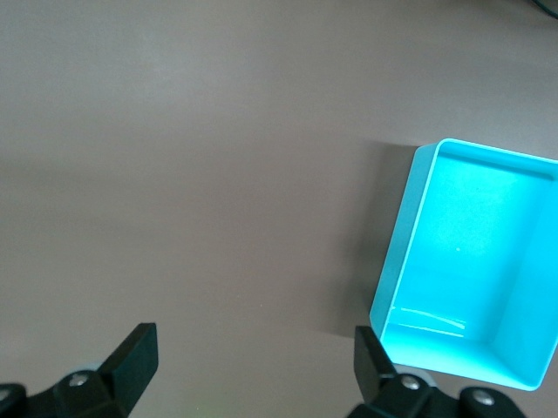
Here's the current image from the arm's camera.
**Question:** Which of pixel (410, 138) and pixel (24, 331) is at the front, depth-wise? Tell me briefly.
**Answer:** Of pixel (410, 138) and pixel (24, 331), the camera is closer to pixel (410, 138).

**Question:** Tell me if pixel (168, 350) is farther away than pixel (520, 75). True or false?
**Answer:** true

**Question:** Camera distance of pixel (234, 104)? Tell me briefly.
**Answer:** In this image, the depth of pixel (234, 104) is roughly 52.2cm.

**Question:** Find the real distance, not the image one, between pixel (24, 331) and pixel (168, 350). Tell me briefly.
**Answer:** Taking depth into account, pixel (24, 331) and pixel (168, 350) are 26.5cm apart.

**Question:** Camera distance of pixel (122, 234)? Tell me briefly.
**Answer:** In camera coordinates, pixel (122, 234) has a depth of 56.7cm.

